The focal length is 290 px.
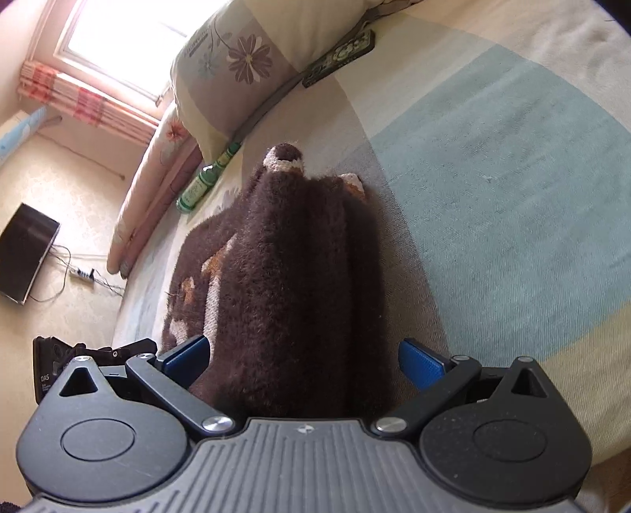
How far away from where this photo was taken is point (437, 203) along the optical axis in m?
0.180

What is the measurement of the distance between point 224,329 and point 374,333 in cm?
9.3

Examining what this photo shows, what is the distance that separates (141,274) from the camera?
0.992m

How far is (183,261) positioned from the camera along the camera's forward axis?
11.73 inches

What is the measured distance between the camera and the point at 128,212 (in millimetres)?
1076

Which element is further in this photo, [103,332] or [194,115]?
[103,332]

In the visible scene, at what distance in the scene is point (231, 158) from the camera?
620 mm

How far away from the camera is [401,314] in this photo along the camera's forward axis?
0.173 metres

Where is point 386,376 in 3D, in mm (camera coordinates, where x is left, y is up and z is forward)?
(-48, -62, 163)

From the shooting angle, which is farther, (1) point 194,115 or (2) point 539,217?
(1) point 194,115

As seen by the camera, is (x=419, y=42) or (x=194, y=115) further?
(x=194, y=115)

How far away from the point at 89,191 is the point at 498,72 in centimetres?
279.7

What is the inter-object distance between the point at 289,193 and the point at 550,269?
15.9cm

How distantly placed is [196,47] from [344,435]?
0.729m

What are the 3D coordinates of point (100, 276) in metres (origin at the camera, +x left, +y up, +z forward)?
(1.525, -0.035, 1.813)

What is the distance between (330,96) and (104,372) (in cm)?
42.7

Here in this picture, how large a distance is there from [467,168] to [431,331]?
0.362 ft

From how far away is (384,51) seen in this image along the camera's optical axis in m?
0.315

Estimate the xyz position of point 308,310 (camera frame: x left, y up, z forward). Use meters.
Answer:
(-0.001, -0.020, 0.149)

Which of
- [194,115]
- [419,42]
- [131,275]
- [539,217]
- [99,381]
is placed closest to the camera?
[99,381]

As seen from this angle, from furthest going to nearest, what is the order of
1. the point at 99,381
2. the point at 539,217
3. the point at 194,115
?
the point at 194,115 > the point at 539,217 > the point at 99,381

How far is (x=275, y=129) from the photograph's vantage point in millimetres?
481

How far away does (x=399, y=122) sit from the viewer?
238 millimetres
